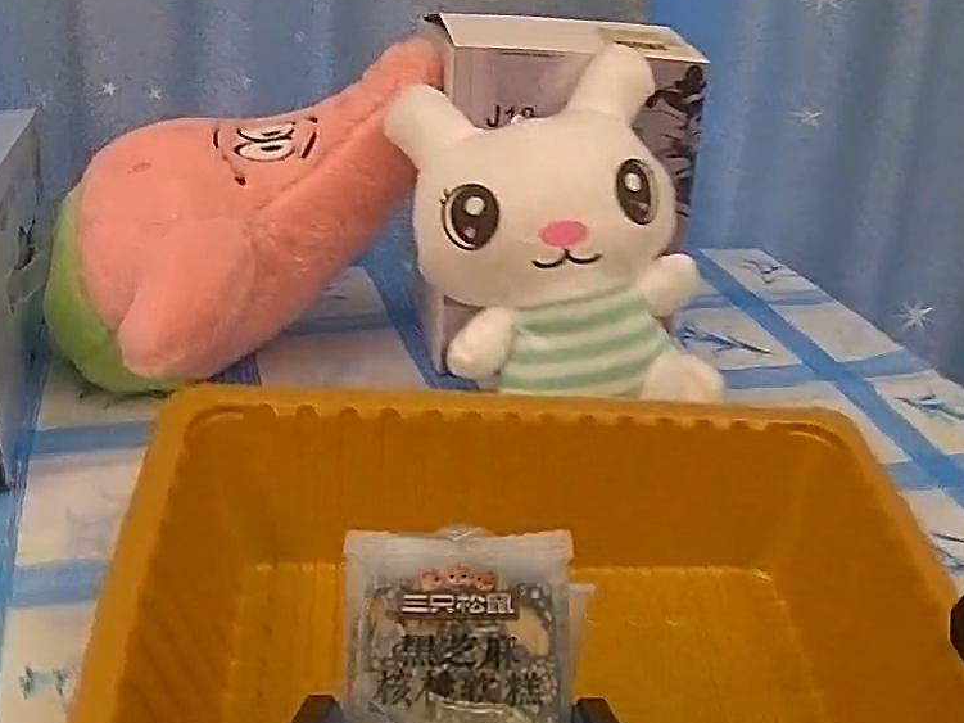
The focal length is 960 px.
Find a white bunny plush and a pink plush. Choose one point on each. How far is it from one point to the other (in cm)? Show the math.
White bunny plush: pixel (546, 221), depth ≈ 40.5 cm
Pink plush: pixel (203, 233), depth ≈ 43.3 cm
Offset across the image ≈ 15.9 cm
Depth offset = 43.3 − 40.5 = 2.8 cm
Total distance = √(offset across the image² + depth offset²) = √(15.9² + 2.8²) = 16.1 cm
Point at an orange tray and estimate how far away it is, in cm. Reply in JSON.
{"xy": [774, 597], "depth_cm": 37.9}
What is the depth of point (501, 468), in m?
0.362
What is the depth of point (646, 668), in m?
0.344
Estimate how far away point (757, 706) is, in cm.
33.2
